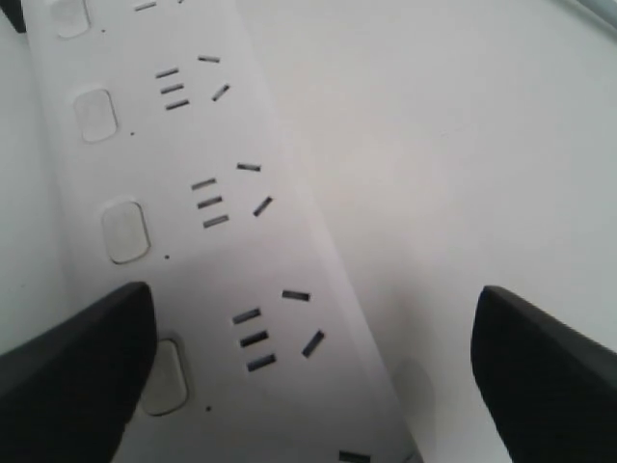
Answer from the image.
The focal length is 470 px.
Query: Give the distance from the end effector fingertips to the power strip near (x=187, y=202). Round it.
Result: around 2in
